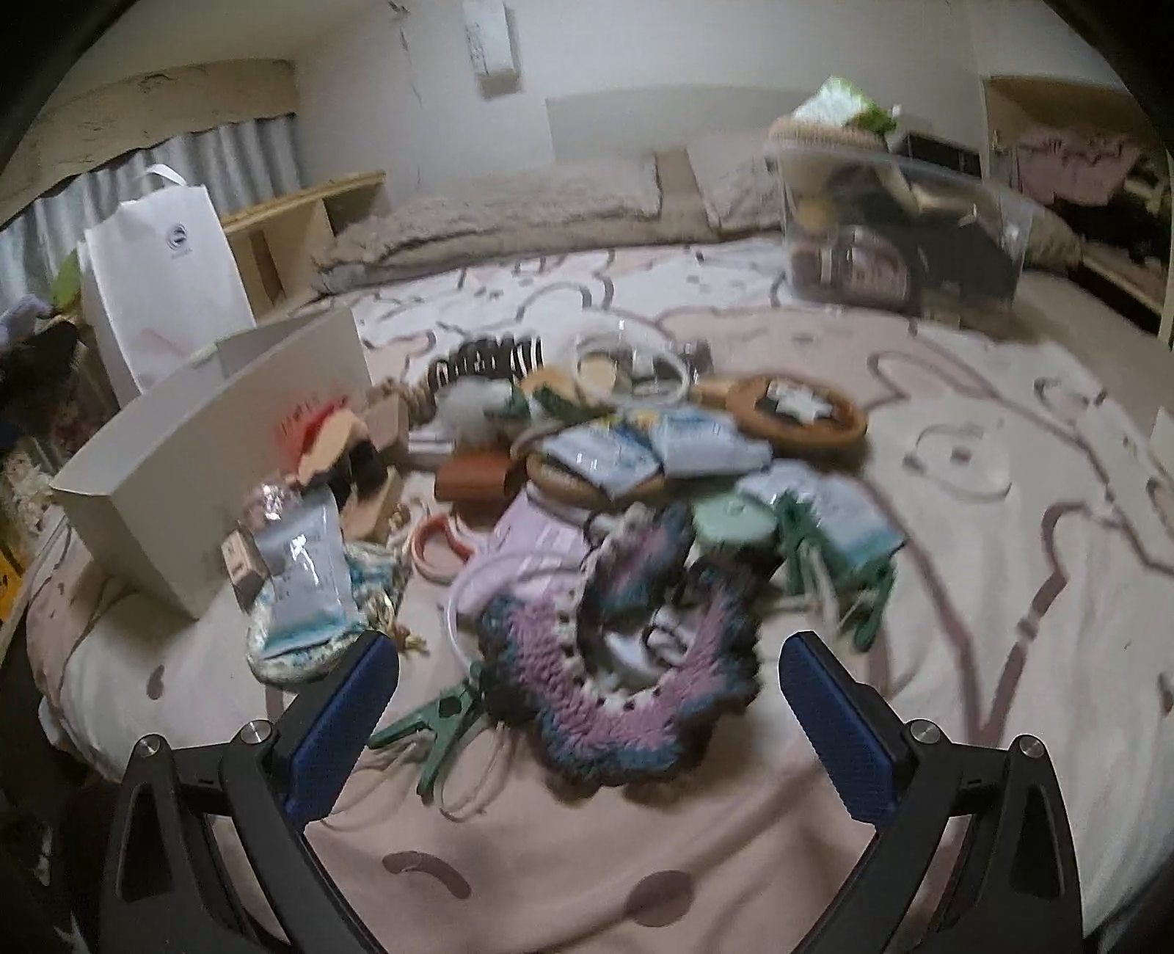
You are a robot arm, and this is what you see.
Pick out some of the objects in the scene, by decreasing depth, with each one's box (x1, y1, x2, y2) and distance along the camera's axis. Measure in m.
1. brown pillow: [312, 150, 720, 294]; 0.755 m
2. wooden block: [361, 391, 409, 460]; 0.317 m
3. wooden block: [297, 408, 368, 486]; 0.292 m
4. wooden block: [340, 467, 403, 545]; 0.255 m
5. wooden oval hairbrush: [726, 374, 867, 455]; 0.253 m
6. wooden block: [221, 530, 269, 609]; 0.223 m
7. white plastic ring: [443, 550, 580, 672]; 0.219 m
8. green plastic clip: [774, 494, 895, 652]; 0.193 m
9. green plastic clip: [368, 663, 484, 802]; 0.163 m
10. purple crocheted scrunchie: [478, 505, 759, 787]; 0.145 m

